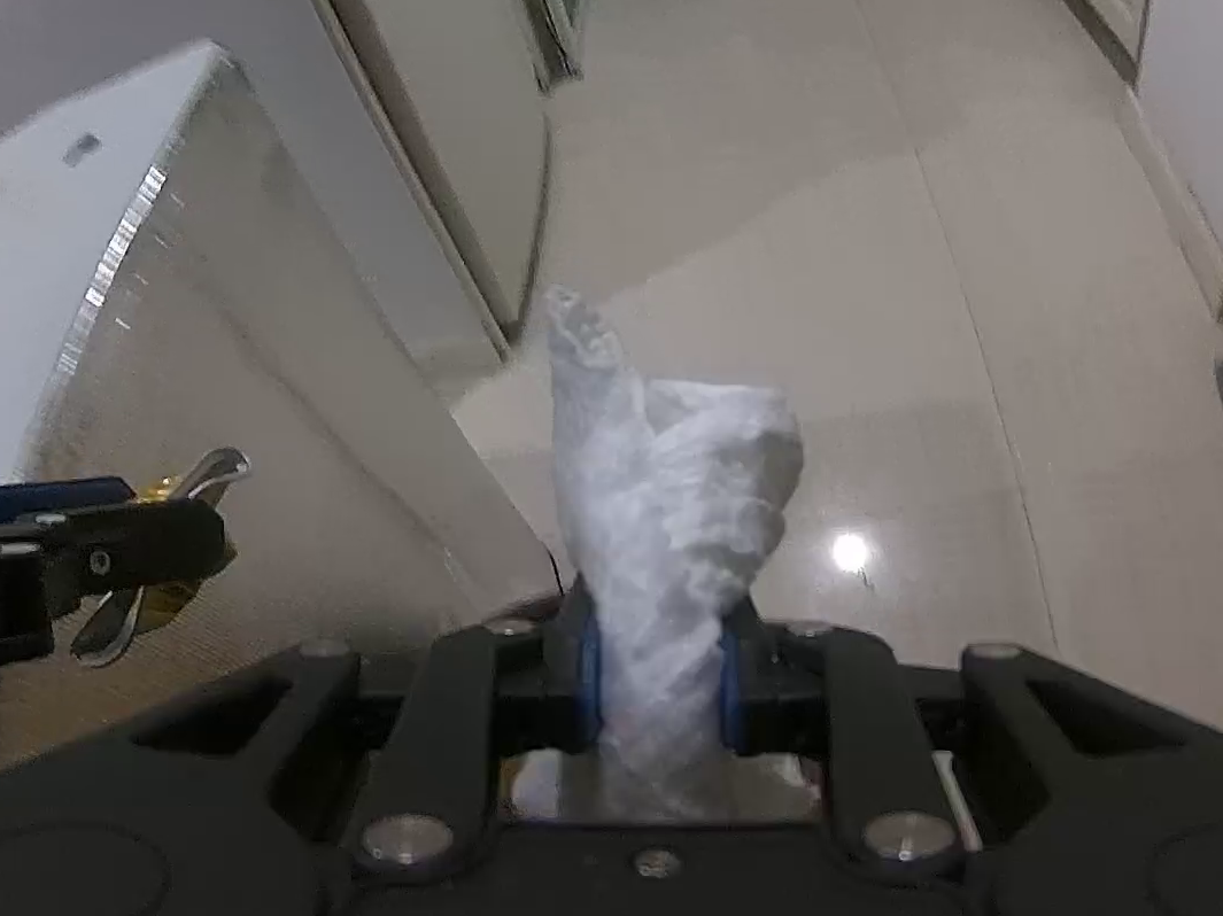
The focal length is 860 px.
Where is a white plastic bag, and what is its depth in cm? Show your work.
Pixel: (675, 479)
Opposite edges: (569, 555), (773, 548)
Size in the image = sqrt((773 - 569)^2 + (555 - 548)^2) = 204 px
Real size: about 2.9 cm
Distance = focal length * real size / size in the image = 860 * 2.9 / 204 = 12.2 cm
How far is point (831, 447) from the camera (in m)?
1.058
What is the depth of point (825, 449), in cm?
106.1
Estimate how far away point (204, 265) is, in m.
0.427
